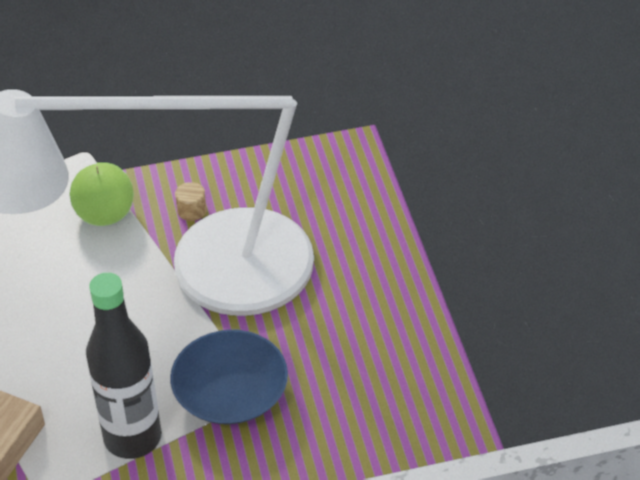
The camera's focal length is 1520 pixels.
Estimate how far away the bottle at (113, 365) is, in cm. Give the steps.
True span ≈ 5.8 cm
Edges: (89, 370), (150, 360)
Span in pixels = sqrt((150 - 89)^2 + (370 - 360)^2) = 62 px
Depth = focal length * true span / span in pixels = 1520 * 5.8 / 62 = 142.2 cm
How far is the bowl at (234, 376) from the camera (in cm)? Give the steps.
True span ≈ 12.0 cm
Edges: (170, 376), (287, 376)
Span in pixels = 287 - 170 = 117 px
Depth = focal length * true span / span in pixels = 1520 * 12.0 / 117 = 155.9 cm
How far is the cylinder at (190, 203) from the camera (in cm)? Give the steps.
True span ≈ 4.4 cm
Edges: (188, 182), (193, 220)
Span in pixels = sqrt((193 - 188)^2 + (220 - 182)^2) = 38 px
Depth = focal length * true span / span in pixels = 1520 * 4.4 / 38 = 176.0 cm
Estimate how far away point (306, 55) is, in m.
3.156
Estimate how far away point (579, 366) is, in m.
2.592
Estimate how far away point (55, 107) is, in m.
1.468
